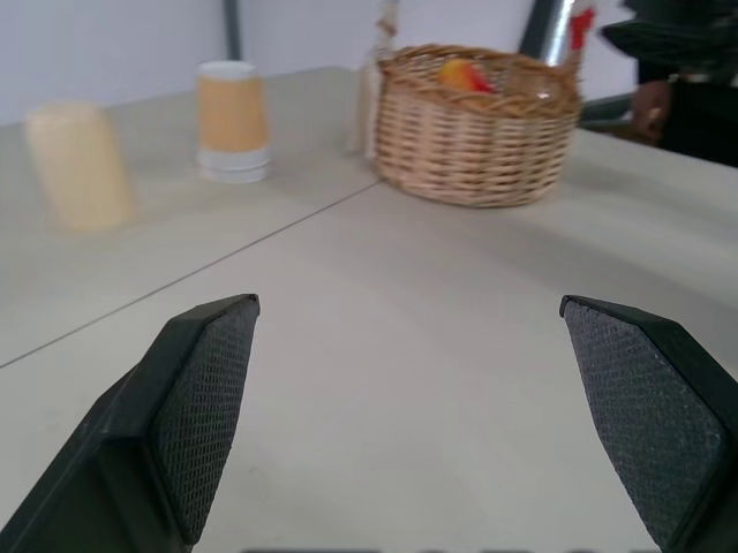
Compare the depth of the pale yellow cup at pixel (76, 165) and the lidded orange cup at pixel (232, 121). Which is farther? lidded orange cup
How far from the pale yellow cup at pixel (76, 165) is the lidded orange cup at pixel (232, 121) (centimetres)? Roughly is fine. 14
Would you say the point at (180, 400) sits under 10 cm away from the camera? Yes
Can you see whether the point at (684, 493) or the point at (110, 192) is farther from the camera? point at (110, 192)
